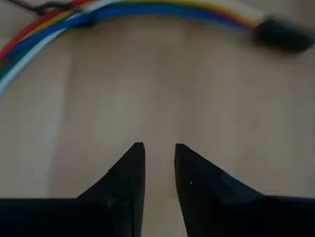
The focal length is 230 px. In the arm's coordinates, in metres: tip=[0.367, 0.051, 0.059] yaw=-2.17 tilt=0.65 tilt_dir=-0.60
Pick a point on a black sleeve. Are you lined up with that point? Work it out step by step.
Black sleeve: at (283, 32)
Going straight down, the gripper lands at: (148, 164)
Offset right in the picture ≈ 0.108 m
Offset up in the picture ≈ 0.101 m
Picture right, in the arm's axes = (cos(yaw), sin(yaw)) = (cos(-2.17), sin(-2.17)) = (-0.564, -0.826)
Picture up, in the arm's axes = (-sin(yaw), cos(yaw)) = (0.826, -0.564)
Move = offset right * picture right + offset up * picture up = 0.108 * (-0.564, -0.826) + 0.101 * (0.826, -0.564) = (0.023, -0.146) m
Goal = tip + move = (0.367, 0.051) + (0.023, -0.146) = (0.390, -0.095) m
Distance to move = sqrt(0.023^2 + (-0.146)^2) = 0.148 m
Lined up (within 0.02 m)? 0.148 >= 0.02, so no
